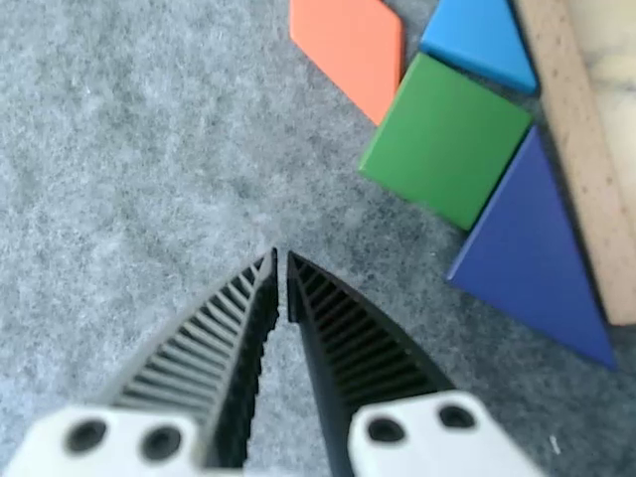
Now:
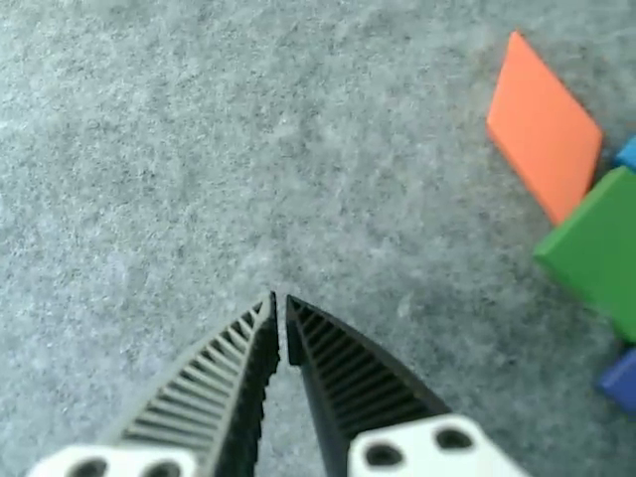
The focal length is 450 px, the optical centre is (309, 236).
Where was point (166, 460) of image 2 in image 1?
on the gripper
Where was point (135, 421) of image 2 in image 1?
on the gripper
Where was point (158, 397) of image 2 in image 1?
on the gripper
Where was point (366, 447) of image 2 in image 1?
on the gripper
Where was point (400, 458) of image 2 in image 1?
on the gripper
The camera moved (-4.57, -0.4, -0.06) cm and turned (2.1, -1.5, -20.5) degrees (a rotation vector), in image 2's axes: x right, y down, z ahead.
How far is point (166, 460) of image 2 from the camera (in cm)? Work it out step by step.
In image 1: it moves with the camera, so can't triangulate
Depth: about 6.9 cm
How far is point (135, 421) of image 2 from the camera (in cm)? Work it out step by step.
In image 1: it moves with the camera, so can't triangulate
Depth: about 8.2 cm
